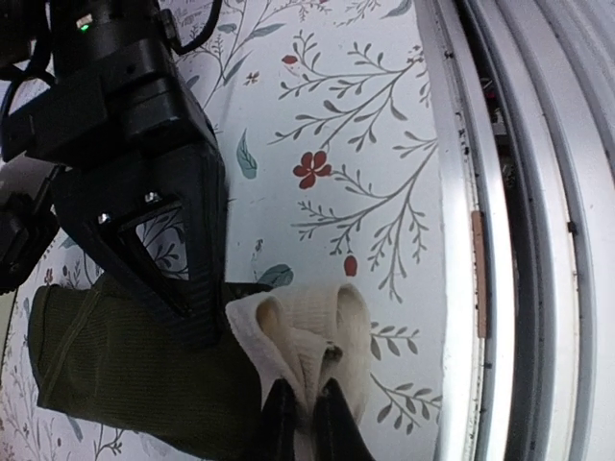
Question: distance from camera to point column 513, row 392?
Answer: Maybe 0.106 m.

Question: Guess how far point column 118, row 102 is from the lens.
Answer: About 0.079 m.

Question: I want to know how far point column 241, row 390 is from the camera.
Answer: About 0.118 m.

Question: If I drew a straight line from point column 513, row 392 to point column 118, row 102, how long would it be?
Answer: ~0.178 m

Question: depth check: point column 150, row 240 vs point column 546, row 407, which is farther
Answer: Point column 150, row 240 is deeper.

Question: Tell me whether point column 391, row 44 is closer to the camera than point column 98, row 181. Yes or no?
Answer: No.

Question: How far is point column 391, row 44 from point column 150, row 240?
Answer: That's roughly 0.173 m.

Question: Measure the straight-line distance from point column 98, row 181 to point column 546, row 407.
Answer: Somewhere around 0.187 m.

